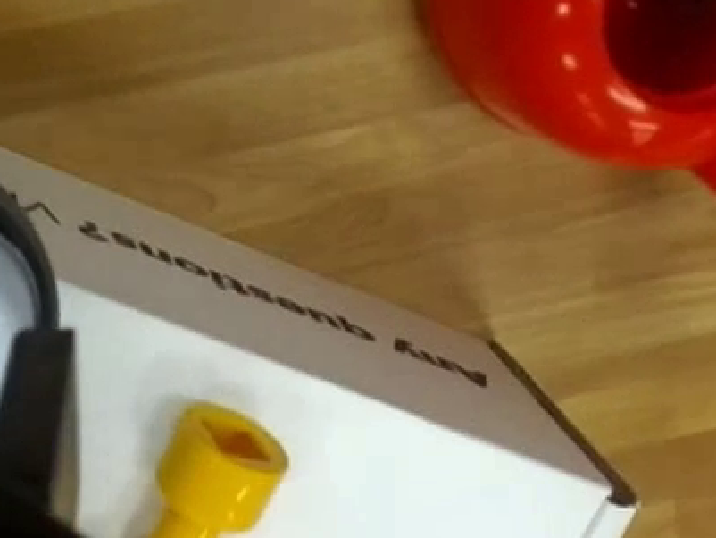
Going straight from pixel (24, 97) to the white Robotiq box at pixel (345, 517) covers 7 inches.
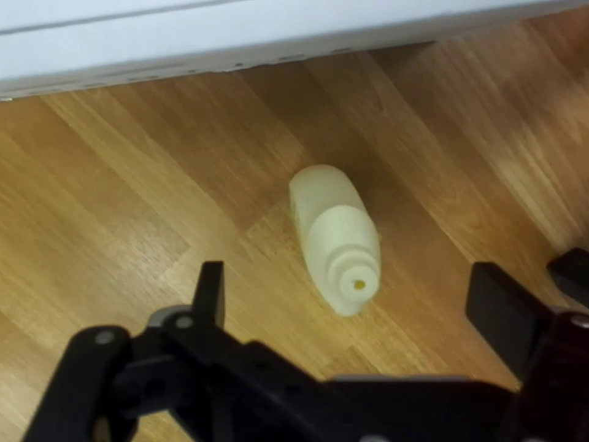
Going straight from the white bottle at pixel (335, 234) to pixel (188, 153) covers 4 inches.
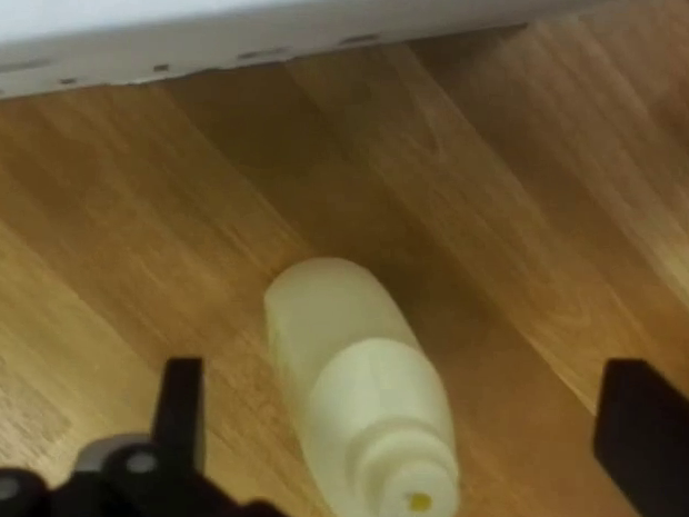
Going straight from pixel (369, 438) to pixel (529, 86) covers 5 inches.
